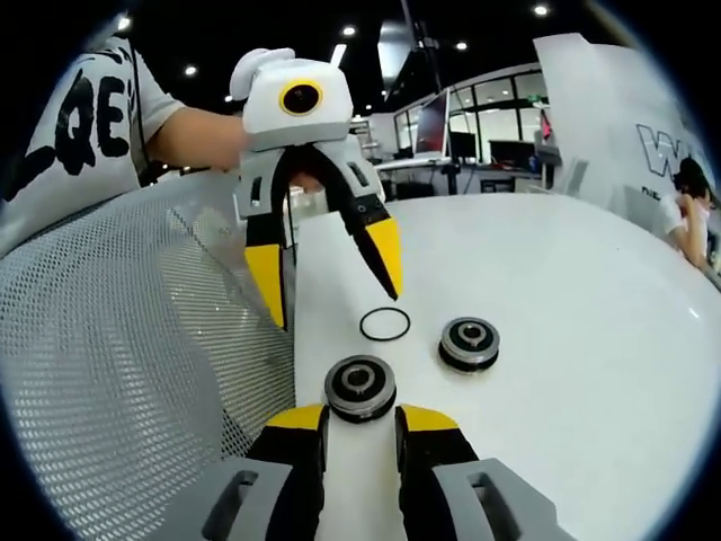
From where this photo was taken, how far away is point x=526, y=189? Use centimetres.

152.0 centimetres

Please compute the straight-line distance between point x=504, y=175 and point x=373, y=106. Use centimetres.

331.6 centimetres

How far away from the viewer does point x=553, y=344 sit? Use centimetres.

14.1 centimetres

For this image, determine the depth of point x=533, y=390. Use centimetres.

11.5 centimetres

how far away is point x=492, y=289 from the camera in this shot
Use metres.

0.217 metres

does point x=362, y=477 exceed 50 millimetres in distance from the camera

yes

